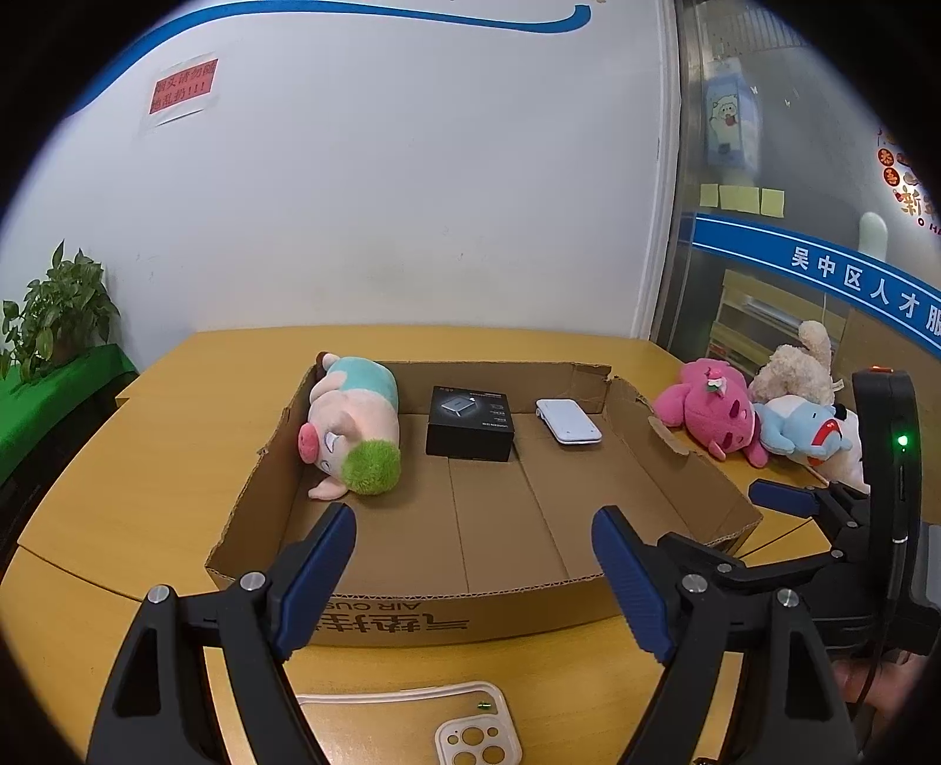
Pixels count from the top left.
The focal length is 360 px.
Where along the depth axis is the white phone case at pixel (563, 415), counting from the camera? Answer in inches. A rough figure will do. 19
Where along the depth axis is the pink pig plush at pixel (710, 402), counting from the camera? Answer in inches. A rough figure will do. 18
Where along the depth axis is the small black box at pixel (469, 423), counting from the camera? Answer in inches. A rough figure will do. 16
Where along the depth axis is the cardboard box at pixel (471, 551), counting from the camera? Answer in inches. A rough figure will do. 12
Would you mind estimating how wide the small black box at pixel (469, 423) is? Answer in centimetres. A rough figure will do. 10
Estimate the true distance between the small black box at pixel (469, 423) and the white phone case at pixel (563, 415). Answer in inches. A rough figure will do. 6
